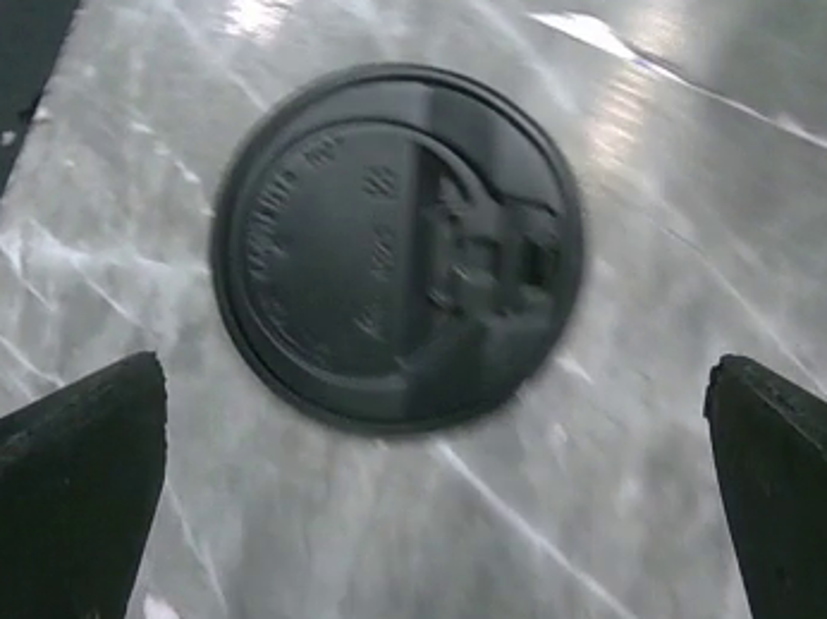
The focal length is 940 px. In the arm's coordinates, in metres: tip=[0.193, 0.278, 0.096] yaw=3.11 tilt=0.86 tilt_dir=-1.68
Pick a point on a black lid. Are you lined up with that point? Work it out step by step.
Black lid: pixel (400, 228)
Where the gripper would land if lowered straight down: (425, 336)
Error right in the picture ≈ -0.006 m
Error up in the picture ≈ 0.026 m
Picture right, in the arm's axes = (cos(yaw), sin(yaw)) = (cos(3.11), sin(3.11)) = (-1.000, 0.032)
Picture up, in the arm's axes = (-sin(yaw), cos(yaw)) = (-0.032, -1.000)
Move = error right * picture right + error up * picture up = -0.006 * (-1.000, 0.032) + 0.026 * (-0.032, -1.000) = (0.005, -0.026) m
New position = tip + move = (0.193, 0.278) + (0.005, -0.026) = (0.198, 0.252) m
Distance to move = sqrt(0.005^2 + (-0.026)^2) = 0.026 m
Lined up (within 0.02 m)? 0.026 >= 0.02, so no
